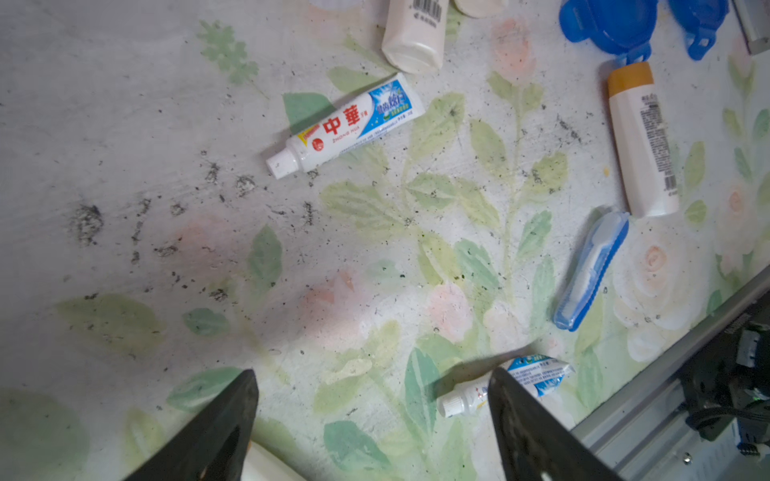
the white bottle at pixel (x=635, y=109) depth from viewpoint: 21.7 cm.
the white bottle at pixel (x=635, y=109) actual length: 11.7 cm.
